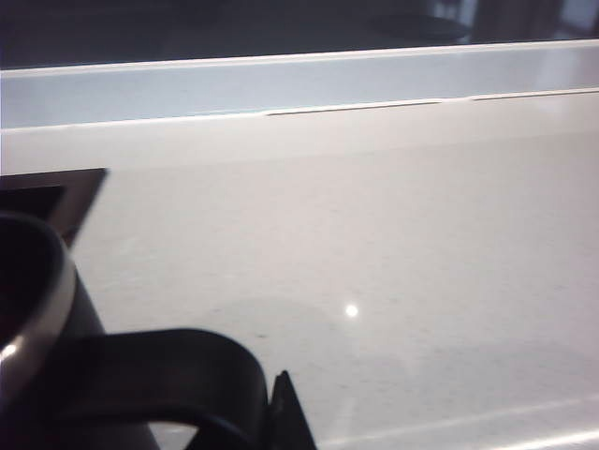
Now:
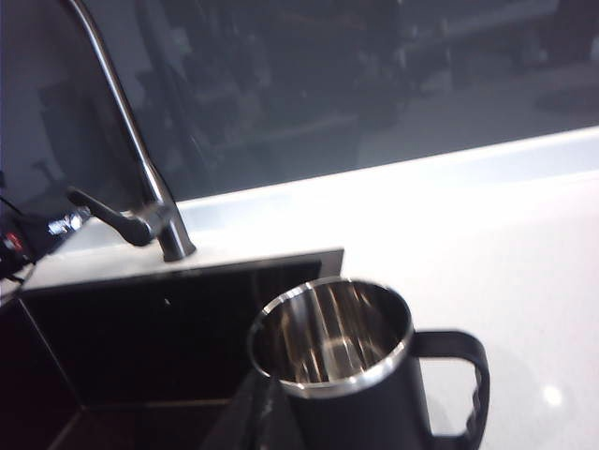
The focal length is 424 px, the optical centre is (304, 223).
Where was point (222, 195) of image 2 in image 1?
out of view
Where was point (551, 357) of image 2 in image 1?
[370, 336]
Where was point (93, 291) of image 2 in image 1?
out of view
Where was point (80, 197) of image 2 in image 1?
out of view
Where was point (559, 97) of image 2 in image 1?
[397, 0]
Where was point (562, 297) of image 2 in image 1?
[385, 247]
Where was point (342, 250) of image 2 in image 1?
[102, 173]
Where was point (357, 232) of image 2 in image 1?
[135, 150]
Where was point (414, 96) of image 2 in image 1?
out of view
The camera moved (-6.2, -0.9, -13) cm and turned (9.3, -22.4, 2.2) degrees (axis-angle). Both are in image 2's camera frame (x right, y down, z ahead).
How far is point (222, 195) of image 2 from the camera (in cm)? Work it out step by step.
Same point in image 1: out of view, so can't triangulate
Depth ≈ 65.0 cm
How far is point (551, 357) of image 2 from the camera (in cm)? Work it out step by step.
Same point in image 1: (370, 336)
Lens distortion: small
Corrected for the turn = (370, 336) rotated by (-9.3, 22.4, -2.2) degrees = (581, 434)
Parallax in y = 434 − 357 = 77 px
Pixels from centre = 434 − 223 = 211 px
Depth = (focal length × move down − pixels from centre × move ahead) / parallax = (424 × (-0.9) − 211 × (-13)) / 77 = (-381.6 − (-2743)) / 77 = 2361.4 / 77 = 30.7 cm
